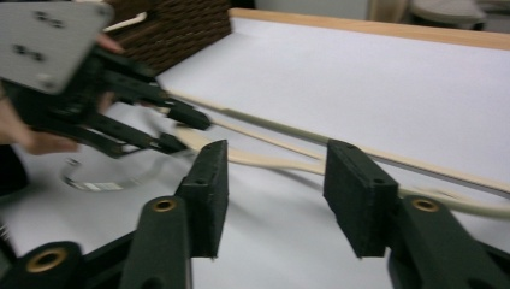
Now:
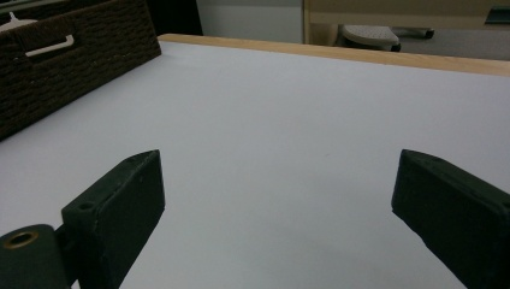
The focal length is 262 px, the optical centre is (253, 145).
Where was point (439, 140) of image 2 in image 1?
out of view
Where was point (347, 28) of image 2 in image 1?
[417, 2]
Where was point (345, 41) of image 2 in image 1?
[413, 17]
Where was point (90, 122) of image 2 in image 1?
hidden
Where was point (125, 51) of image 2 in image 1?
[198, 28]
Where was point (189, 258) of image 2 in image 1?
out of view
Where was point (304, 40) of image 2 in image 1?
[369, 16]
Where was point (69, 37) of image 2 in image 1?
[146, 13]
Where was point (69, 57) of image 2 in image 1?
[146, 35]
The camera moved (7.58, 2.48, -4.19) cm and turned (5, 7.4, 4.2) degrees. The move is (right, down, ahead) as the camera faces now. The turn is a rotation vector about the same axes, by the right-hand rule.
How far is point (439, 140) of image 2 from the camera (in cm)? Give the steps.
Match in image 1: out of view, so can't triangulate
Estimated depth ≈ 26.2 cm
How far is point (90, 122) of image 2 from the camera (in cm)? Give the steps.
Match in image 1: hidden, so can't triangulate
Estimated depth ≈ 38.2 cm
